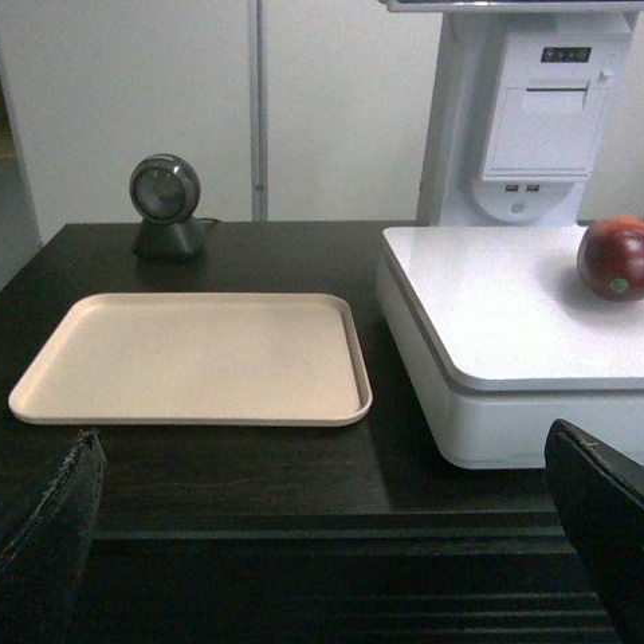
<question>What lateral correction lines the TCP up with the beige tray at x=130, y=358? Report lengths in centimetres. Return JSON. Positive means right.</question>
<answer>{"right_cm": -14.6}</answer>
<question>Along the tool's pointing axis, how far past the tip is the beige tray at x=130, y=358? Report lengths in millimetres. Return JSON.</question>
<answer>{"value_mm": 358}</answer>
